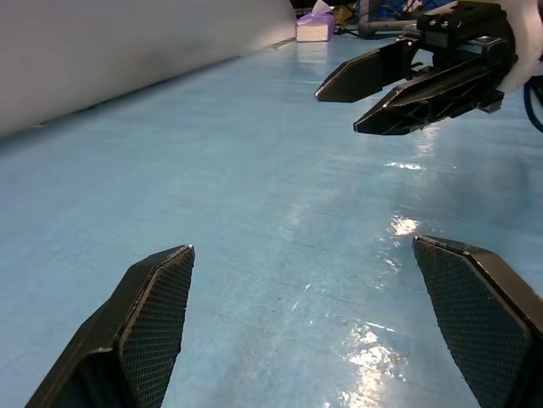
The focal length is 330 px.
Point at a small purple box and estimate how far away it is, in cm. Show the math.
Position in the image: (316, 26)
Edge pixels: (297, 21), (333, 21)
Span in pixels = 333 − 297 = 36 px
Actual span ≈ 10.0 cm
Depth = focal length × actual span ÷ span in pixels = 330 × 10.0 ÷ 36 = 91.7 cm
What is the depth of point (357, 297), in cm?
18.0
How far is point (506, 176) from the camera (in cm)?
26.9
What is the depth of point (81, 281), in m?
0.21
